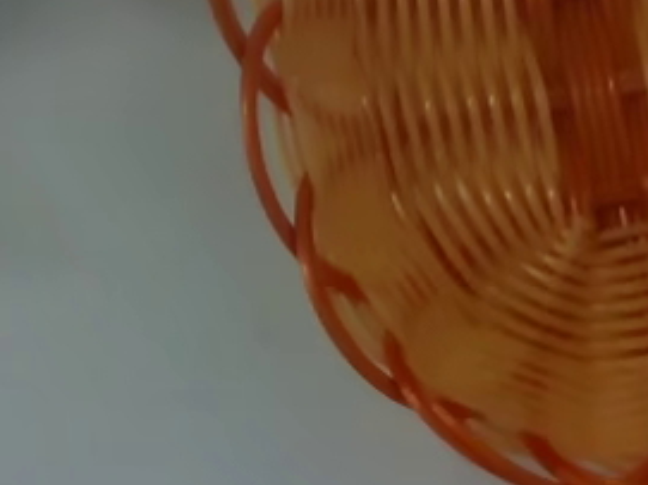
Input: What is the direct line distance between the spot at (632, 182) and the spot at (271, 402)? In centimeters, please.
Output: 7.2 centimetres
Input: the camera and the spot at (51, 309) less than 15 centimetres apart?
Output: Nope
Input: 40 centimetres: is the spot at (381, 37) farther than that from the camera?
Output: Nope
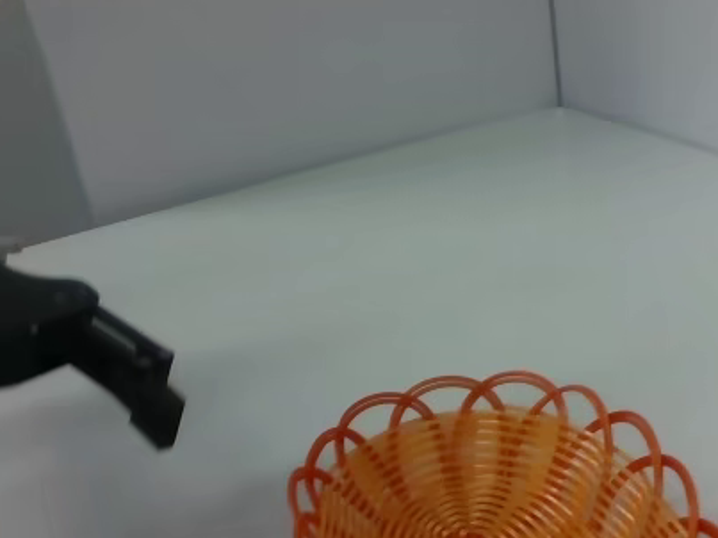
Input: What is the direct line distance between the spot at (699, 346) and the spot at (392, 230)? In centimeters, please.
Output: 25.9 centimetres
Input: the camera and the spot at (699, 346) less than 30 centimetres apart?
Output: Nope
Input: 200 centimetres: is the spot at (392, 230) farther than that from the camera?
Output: Nope
